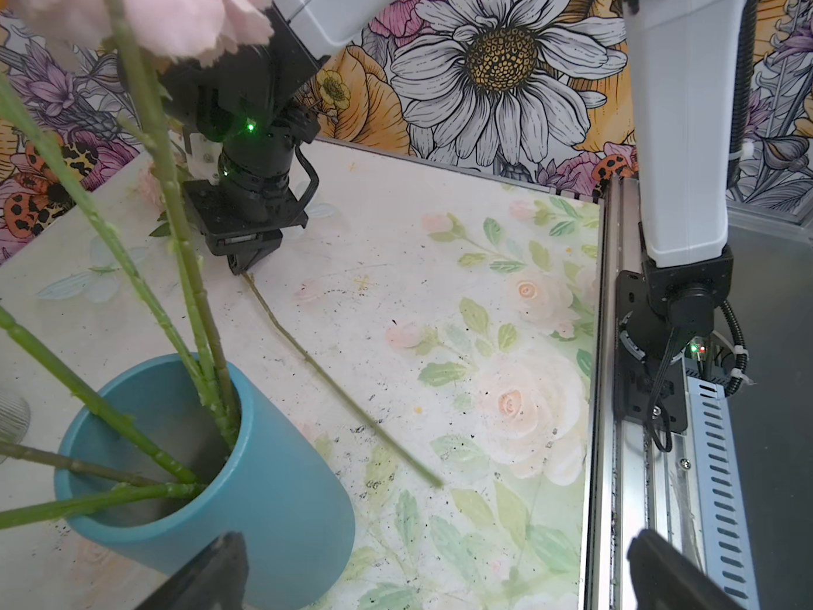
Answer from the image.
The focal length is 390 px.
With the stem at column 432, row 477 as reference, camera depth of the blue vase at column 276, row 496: closer.
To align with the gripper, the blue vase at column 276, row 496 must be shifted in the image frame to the right.
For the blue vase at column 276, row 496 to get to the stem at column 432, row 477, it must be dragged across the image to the right.
